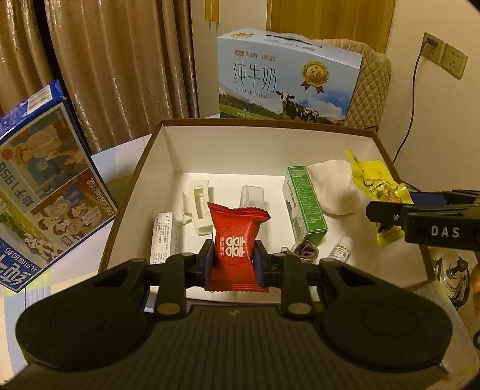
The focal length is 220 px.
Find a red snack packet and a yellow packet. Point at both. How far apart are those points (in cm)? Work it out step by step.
Red snack packet: pixel (237, 226), depth ≈ 14.5 cm
Yellow packet: pixel (370, 176), depth ≈ 21.3 cm
Offset across the image ≈ 15.4 cm
Depth offset = 21.3 - 14.5 = 6.8 cm
Straight-line distance = sqrt(offset across the image^2 + depth offset^2) = sqrt(15.4^2 + 6.8^2) = 16.8 cm
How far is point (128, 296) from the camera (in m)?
0.062
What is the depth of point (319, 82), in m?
0.333
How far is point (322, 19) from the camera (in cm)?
41.8
